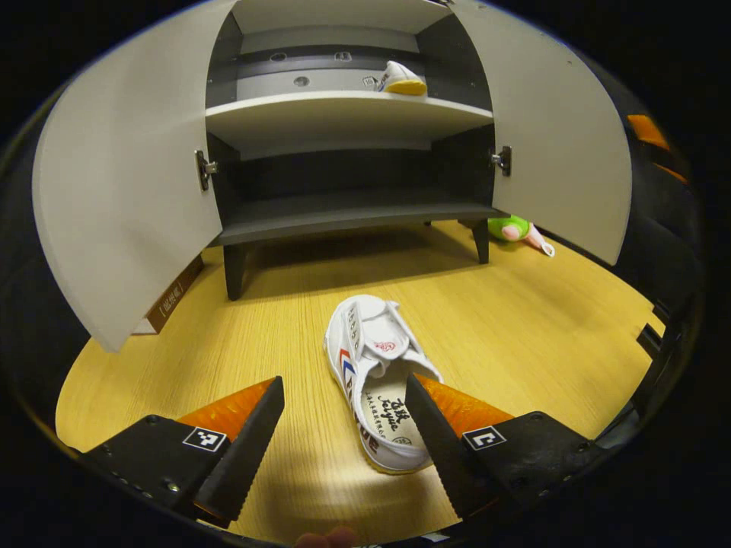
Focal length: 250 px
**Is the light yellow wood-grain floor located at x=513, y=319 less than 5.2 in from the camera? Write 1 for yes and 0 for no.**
0

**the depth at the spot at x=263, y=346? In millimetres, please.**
284 mm

